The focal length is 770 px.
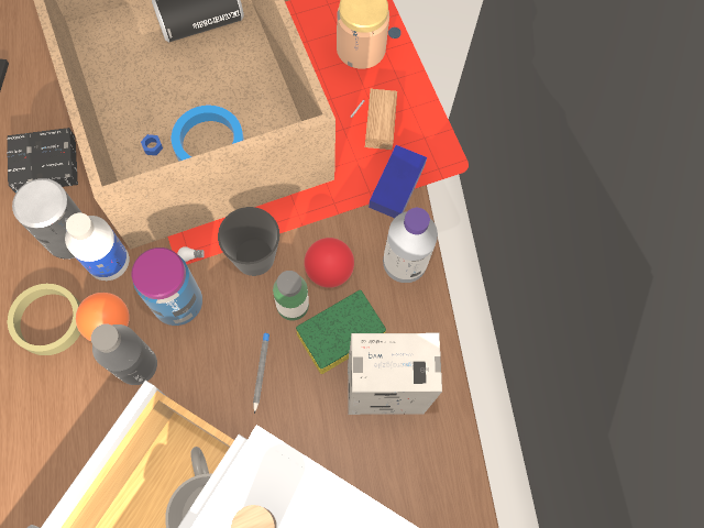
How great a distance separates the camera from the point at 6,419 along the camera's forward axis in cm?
97.2

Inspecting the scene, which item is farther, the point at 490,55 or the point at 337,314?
the point at 490,55

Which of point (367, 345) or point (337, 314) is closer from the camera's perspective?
point (367, 345)

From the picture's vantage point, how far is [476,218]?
200.3cm

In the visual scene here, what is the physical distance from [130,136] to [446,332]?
1.737 ft

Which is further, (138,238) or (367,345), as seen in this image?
(138,238)

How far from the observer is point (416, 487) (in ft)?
3.147

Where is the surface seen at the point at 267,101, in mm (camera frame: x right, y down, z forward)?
(-124, -239, 1130)

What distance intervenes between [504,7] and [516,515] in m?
1.162

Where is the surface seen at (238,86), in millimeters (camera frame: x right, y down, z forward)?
(-169, -264, 1137)

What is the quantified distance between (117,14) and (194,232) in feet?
1.253

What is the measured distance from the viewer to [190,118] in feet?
3.579

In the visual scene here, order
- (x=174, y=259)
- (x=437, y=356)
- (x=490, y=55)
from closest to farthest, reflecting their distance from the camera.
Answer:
1. (x=437, y=356)
2. (x=174, y=259)
3. (x=490, y=55)

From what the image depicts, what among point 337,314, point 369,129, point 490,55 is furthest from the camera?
point 490,55

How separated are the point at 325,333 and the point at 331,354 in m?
0.029

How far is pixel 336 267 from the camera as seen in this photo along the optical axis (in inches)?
38.87

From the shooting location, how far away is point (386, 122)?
109.5cm

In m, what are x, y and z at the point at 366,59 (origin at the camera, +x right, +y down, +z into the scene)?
(0.022, -0.301, 1.130)

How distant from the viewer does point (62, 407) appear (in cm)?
97.9

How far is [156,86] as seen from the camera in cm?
113.3

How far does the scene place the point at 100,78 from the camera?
3.722 feet

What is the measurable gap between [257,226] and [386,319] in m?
0.213

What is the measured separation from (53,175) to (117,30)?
0.263 m
